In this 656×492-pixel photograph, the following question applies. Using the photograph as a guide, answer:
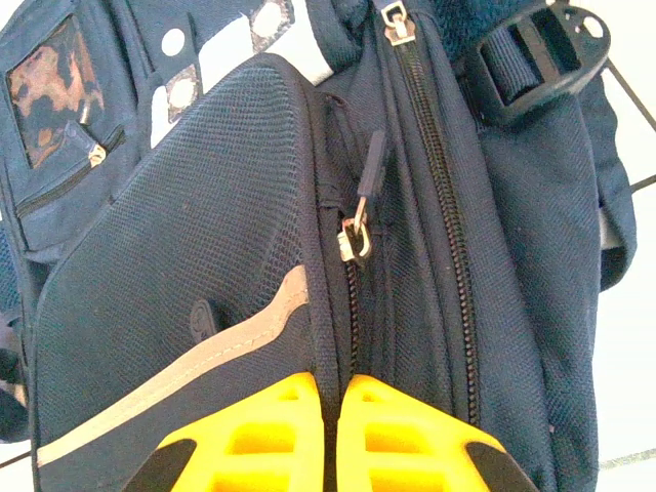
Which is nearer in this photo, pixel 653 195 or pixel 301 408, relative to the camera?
pixel 301 408

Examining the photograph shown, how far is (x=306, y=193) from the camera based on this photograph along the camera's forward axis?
0.345 feet

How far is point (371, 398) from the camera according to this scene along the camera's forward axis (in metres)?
0.080

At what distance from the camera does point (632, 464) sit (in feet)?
0.534

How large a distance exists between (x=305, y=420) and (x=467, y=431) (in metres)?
0.027

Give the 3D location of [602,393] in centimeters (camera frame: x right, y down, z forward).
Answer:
(11.7, 6.2, 17.1)

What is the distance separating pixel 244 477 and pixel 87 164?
0.264 m

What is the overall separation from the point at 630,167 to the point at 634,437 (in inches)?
4.51

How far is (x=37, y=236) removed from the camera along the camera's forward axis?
282mm

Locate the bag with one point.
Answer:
[237,205]

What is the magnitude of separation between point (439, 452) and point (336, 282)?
1.81 inches

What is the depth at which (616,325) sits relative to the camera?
0.564 ft

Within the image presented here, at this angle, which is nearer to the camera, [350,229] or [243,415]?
[243,415]

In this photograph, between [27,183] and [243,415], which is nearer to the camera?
[243,415]

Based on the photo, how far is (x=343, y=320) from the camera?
0.313ft

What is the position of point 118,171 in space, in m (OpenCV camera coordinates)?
(-0.130, -0.048, 0.253)

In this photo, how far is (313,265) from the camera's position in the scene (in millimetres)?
97

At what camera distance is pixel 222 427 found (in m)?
0.068
